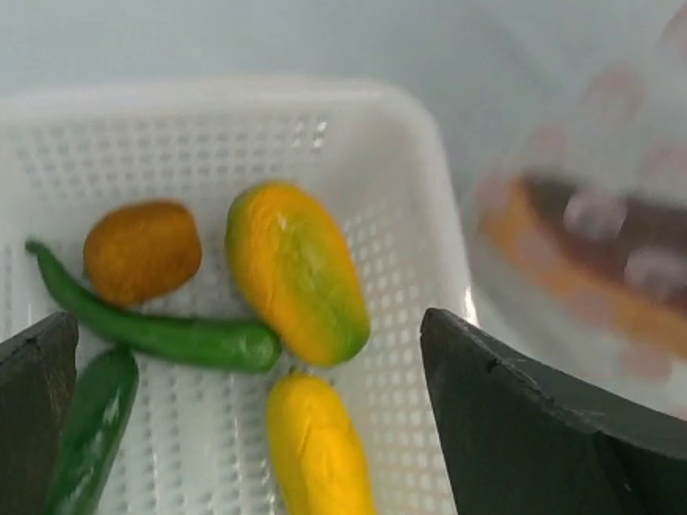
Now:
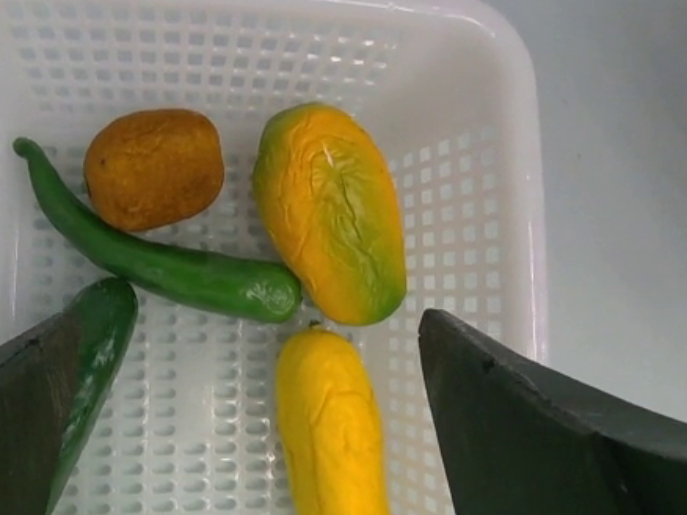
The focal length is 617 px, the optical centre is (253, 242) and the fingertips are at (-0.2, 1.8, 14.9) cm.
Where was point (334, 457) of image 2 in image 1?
[321, 484]
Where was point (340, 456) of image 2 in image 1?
[326, 483]
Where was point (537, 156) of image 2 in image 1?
[451, 201]
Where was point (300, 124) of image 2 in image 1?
[256, 199]
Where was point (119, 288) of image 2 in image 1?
[121, 356]
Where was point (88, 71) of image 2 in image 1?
[80, 178]
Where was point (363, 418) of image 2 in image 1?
[343, 447]
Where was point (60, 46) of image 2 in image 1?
[55, 160]
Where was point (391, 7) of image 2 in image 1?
[316, 97]
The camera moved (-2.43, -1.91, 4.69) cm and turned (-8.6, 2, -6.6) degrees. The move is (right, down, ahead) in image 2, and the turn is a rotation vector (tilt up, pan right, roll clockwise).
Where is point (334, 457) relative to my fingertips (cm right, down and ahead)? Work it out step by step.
In image 1: (321, 484)
Lens distortion: small
Without the rotation = (321, 484) rotated by (8.6, -2, 6.6) degrees = (275, 387)
Shift in y = 387 - 457 = -70 px
Pixels from centre = 387 - 242 = 145 px
Depth = (focal length · move down - pixels from centre · move ahead) / shift = (617 · (-1.91) - 145 · 4.69) / (-70) = (-1178.47 - 680.05) / (-70) = -1858.52 / (-70) = 26.6 cm
Right of the camera = (x - centre x) · depth / focal length = (334 - 253) · 26.6 / 617 = 3.5 cm
Down from the camera = (y - centre y) · depth / focal length = (457 - 242) · 26.6 / 617 = 9.3 cm
From the fingertips = (right, down, depth) - fingertips = (3.5, 9.3, 26.6) - (-0.2, 1.8, 14.9) = (3.7, 7.5, 11.7) cm
Between the fingers? no
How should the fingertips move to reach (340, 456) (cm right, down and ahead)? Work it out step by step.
In image 1: (326, 483)
Lens distortion: small
Without the rotation = (326, 483) rotated by (8.6, -2, 6.6) degrees = (280, 386)
Shift in y = 386 - 456 = -70 px
Pixels from centre = 386 - 242 = 144 px
Depth = (focal length · move down - pixels from centre · move ahead) / shift = (617 · (-1.91) - 144 · 4.69) / (-70) = (-1178.47 - 675.36) / (-70) = -1853.83 / (-70) = 26.5 cm
Right of the camera = (x - centre x) · depth / focal length = (340 - 253) · 26.5 / 617 = 3.7 cm
Down from the camera = (y - centre y) · depth / focal length = (456 - 242) · 26.5 / 617 = 9.2 cm
From the fingertips = (right, down, depth) - fingertips = (3.7, 9.2, 26.5) - (-0.2, 1.8, 14.9) = (3.9, 7.4, 11.6) cm
Between the fingers? no
